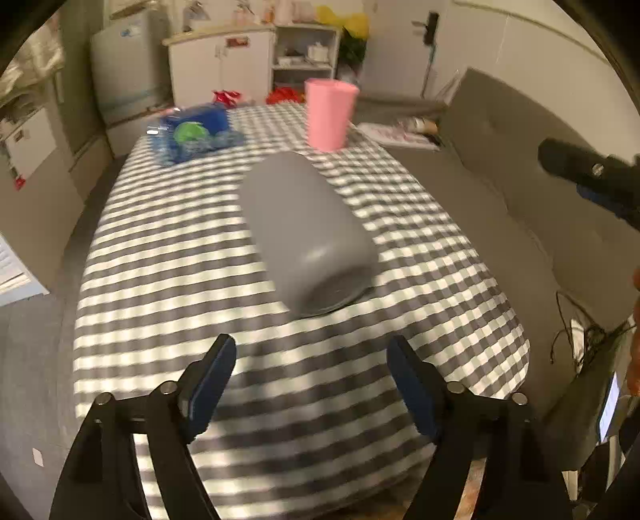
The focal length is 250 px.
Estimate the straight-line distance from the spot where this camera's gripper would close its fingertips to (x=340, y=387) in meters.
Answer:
0.040

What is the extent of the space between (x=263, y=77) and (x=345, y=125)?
160.2 cm

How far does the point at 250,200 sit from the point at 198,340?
0.316ft

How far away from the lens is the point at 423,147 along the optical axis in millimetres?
830

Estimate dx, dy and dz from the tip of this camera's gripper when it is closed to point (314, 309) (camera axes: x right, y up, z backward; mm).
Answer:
(2, 14, -12)

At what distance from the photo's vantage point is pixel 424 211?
24.5 cm

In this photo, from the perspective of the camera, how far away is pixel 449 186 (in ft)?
2.226

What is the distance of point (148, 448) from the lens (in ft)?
0.324

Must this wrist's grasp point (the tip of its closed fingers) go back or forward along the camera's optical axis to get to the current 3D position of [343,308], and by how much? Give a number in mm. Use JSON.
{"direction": "forward", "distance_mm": 40}

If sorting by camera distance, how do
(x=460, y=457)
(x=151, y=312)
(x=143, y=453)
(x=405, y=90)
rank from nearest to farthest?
(x=460, y=457) < (x=143, y=453) < (x=151, y=312) < (x=405, y=90)

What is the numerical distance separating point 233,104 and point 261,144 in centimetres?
123.0

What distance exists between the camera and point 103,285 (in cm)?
16.0

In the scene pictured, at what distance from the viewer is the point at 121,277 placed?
16.7cm

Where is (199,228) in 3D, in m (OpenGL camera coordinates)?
(-0.101, 0.041, -0.204)

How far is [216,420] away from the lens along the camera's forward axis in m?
0.119

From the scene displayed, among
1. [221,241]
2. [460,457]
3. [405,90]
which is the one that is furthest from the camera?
[405,90]

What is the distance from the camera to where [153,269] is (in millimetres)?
175

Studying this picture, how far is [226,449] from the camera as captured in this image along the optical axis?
11.0cm

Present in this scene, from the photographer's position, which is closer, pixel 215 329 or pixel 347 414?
pixel 347 414

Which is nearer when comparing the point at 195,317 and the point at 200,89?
the point at 195,317

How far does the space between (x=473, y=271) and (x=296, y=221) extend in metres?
0.186

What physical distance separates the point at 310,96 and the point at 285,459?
35.1cm

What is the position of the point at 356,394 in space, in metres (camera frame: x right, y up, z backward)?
(0.028, -0.074, -0.137)

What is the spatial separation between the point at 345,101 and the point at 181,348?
295 mm

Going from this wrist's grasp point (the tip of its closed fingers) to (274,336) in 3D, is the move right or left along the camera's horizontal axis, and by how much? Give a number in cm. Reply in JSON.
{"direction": "left", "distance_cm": 2.4}

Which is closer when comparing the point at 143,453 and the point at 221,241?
the point at 143,453

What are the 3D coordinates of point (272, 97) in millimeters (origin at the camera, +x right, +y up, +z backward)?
(-262, 1202, -1354)
